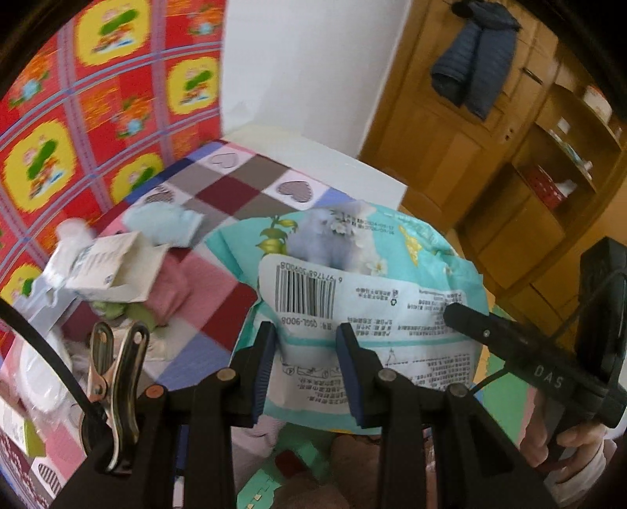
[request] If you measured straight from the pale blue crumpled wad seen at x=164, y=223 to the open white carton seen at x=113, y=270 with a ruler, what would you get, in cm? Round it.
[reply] 11 centimeters
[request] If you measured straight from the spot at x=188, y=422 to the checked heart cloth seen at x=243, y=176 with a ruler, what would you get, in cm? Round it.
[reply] 38 centimeters
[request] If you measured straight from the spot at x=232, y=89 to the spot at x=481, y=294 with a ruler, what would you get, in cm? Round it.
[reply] 54 centimeters
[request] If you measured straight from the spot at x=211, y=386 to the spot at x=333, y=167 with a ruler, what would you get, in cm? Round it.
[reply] 44 centimeters
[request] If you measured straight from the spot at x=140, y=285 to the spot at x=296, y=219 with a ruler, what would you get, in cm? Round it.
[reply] 16 centimeters
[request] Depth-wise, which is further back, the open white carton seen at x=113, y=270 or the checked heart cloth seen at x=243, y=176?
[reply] the checked heart cloth
